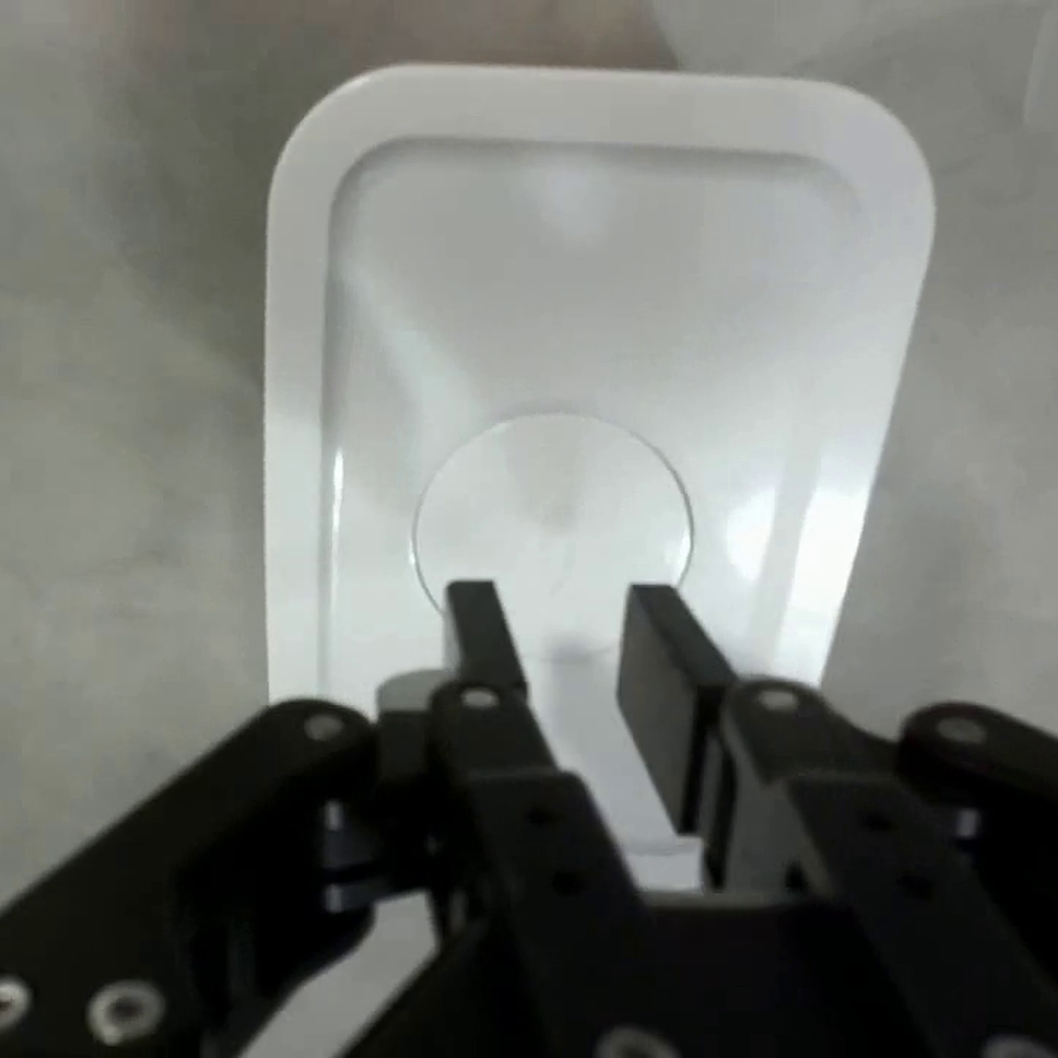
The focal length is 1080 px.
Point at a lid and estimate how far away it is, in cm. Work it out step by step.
Pixel: (579, 265)
Edges: (265, 374), (864, 516)
Span in pixels = sqrt((864 - 265)^2 + (516 - 374)^2) = 616 px
Real span: about 10.5 cm
Distance from the camera = focal length * real span / span in pixels = 1080 * 10.5 / 616 = 18.4 cm
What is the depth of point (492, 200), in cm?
17.0
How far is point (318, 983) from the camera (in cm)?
49.6
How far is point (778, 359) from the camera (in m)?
0.17
